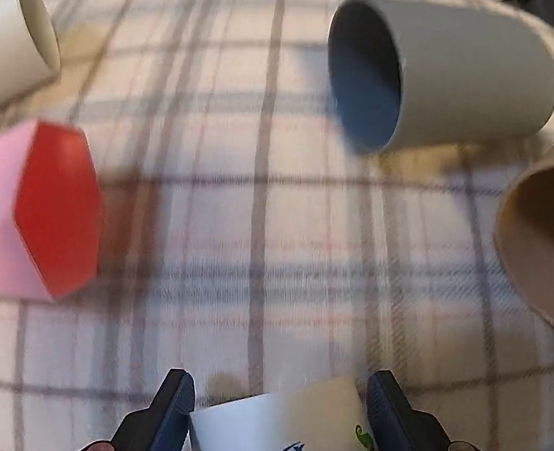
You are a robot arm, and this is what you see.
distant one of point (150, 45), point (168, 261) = point (150, 45)
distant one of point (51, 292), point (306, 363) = point (306, 363)
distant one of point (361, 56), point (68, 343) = point (361, 56)
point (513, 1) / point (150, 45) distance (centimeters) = 81.1
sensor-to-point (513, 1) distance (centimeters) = 60.2
